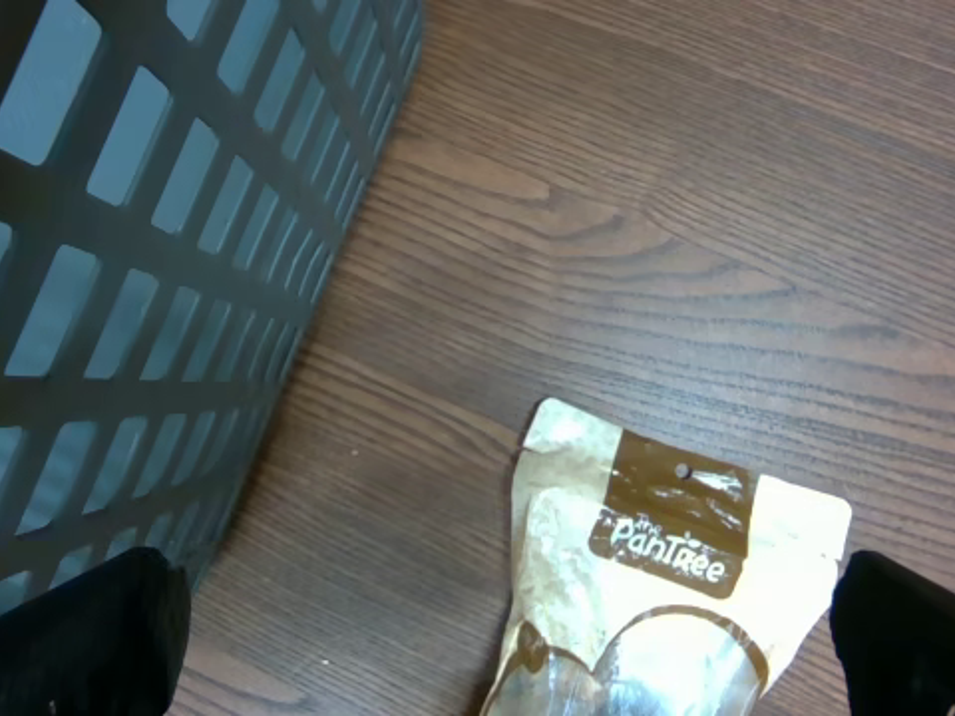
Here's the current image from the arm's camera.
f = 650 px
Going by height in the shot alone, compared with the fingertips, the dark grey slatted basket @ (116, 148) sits higher.
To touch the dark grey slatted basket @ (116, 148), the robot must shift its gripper 71 millimeters to the left, 55 millimeters up and 58 millimeters forward.
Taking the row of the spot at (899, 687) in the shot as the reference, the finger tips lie above it.
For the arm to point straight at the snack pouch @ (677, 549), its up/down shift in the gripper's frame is 139 millimeters down.
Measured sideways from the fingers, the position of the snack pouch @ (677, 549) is 88 millimeters to the right.
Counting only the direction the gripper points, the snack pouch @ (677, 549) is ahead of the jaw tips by 160 millimeters.
